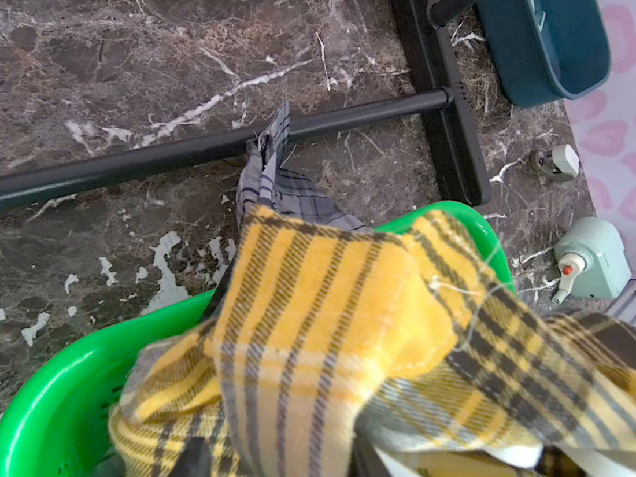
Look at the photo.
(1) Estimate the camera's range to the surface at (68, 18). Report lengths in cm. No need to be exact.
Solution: The surface at (68, 18) sits about 27 centimeters away.
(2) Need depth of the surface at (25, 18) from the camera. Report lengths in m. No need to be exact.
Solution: About 0.25 meters from the camera.
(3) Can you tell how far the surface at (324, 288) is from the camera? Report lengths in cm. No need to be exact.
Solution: About 9 centimeters from the camera.
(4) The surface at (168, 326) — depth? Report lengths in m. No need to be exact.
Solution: Around 0.20 meters.
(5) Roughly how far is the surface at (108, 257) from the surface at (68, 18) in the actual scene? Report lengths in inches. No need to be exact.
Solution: Somewhere around 7 inches.
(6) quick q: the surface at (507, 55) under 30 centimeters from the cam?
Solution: no
